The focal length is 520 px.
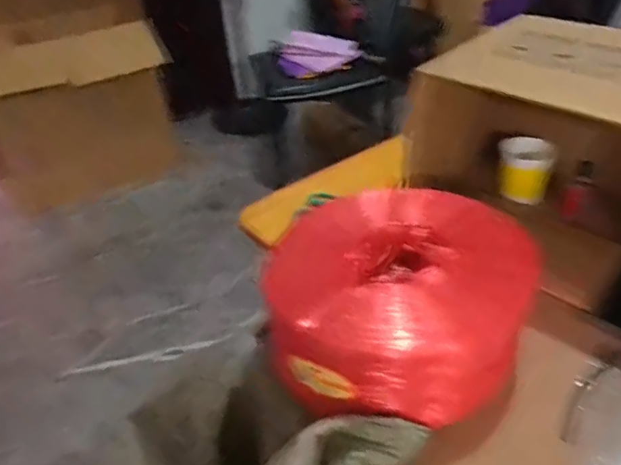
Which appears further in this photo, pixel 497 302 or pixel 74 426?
pixel 74 426

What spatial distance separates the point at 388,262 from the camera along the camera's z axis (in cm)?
60.1

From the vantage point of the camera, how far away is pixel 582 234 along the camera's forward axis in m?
0.791

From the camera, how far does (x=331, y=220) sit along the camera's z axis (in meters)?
0.651

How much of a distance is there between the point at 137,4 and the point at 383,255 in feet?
4.576

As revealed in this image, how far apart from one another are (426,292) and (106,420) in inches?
54.04

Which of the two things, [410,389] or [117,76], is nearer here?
[410,389]

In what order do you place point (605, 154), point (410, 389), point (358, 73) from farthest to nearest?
point (358, 73), point (605, 154), point (410, 389)

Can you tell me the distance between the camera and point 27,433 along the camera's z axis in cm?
157.4

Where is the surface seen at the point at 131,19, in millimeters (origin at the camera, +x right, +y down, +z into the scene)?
(-565, -675, 1638)

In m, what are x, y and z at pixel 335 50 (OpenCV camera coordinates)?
(0.106, -0.785, 2.225)

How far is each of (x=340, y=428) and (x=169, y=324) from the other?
1.384 meters

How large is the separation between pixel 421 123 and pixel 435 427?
40.3 cm

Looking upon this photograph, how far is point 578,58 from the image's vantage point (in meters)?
0.667

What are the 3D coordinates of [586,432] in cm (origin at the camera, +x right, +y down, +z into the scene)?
(27.9, 20.2, 51.9)

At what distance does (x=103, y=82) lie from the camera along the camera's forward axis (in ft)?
5.413

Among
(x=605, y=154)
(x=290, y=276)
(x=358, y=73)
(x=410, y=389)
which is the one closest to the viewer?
(x=410, y=389)

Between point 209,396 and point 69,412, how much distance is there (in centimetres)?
103.7

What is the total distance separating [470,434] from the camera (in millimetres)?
517

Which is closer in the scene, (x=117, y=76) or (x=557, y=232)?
(x=557, y=232)

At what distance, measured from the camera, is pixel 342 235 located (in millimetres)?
654

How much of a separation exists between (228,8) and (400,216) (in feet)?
7.889

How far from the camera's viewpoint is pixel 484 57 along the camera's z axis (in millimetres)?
687
